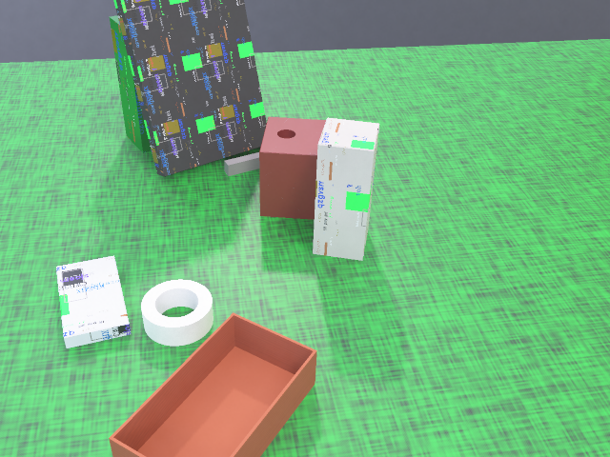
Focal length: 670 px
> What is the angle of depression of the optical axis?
approx. 36 deg
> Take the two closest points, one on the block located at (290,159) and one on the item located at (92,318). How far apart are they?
approx. 13.9 cm
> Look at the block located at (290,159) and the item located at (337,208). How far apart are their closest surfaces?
approx. 0.6 cm
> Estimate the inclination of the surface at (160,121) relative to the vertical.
approx. 19 deg
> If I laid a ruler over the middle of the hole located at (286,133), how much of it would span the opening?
approx. 1.7 cm
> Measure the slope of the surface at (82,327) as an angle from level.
approx. 1 deg
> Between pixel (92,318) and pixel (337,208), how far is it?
approx. 20.7 cm
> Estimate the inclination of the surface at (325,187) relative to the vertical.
approx. 0 deg
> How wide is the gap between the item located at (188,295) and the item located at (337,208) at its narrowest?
approx. 10.7 cm
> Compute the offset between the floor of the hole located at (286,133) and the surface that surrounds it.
approx. 0.8 cm
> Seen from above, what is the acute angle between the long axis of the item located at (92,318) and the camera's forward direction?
approx. 21 deg
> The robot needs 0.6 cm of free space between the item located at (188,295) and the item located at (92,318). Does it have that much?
yes
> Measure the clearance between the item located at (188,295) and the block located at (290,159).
approx. 12.4 cm
